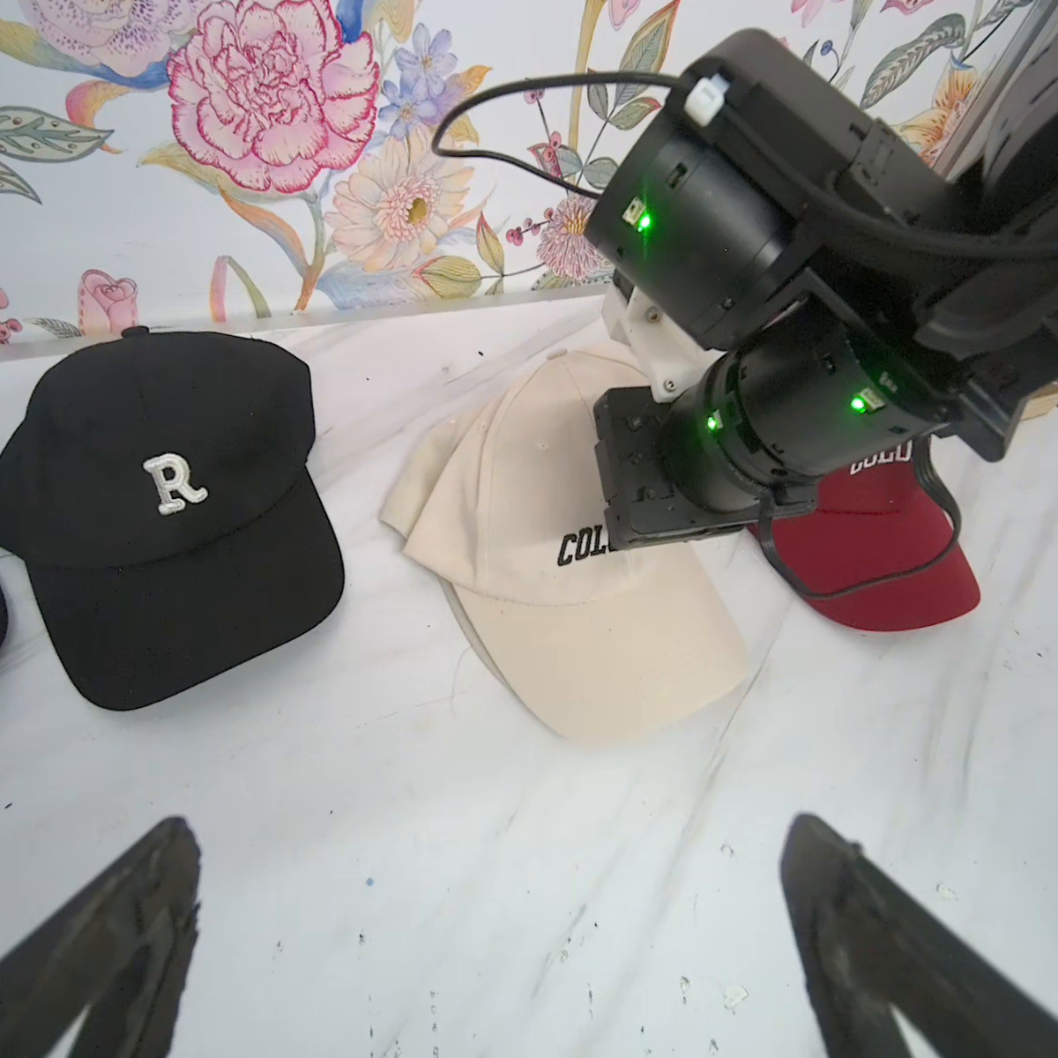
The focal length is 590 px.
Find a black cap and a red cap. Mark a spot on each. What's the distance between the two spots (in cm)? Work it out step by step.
Black cap: at (151, 501), depth ≈ 33.8 cm
Red cap: at (874, 531), depth ≈ 41.8 cm
Offset across the image ≈ 46.4 cm
Depth offset = 41.8 - 33.8 = 8.0 cm
Straight-line distance = √(offset across the image² + depth offset²) = √(46.4² + 8.0²) = 47.1 cm
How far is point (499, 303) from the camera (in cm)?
62.3
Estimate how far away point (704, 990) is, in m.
0.283
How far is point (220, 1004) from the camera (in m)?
0.260
